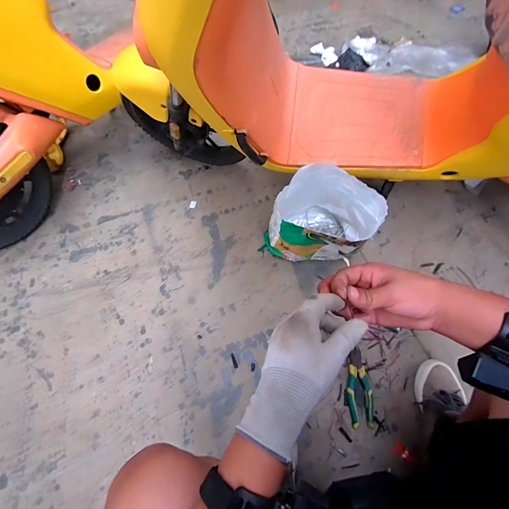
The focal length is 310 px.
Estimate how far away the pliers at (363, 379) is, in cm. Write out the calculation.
Edges: (352, 350), (358, 427)
Actual size across the view ≈ 18.8 cm
Size in the image = √((358 − 352)² + (427 − 350)²) = 77 px
Depth = focal length × actual size ÷ size in the image = 310 × 18.8 ÷ 77 = 75.7 cm
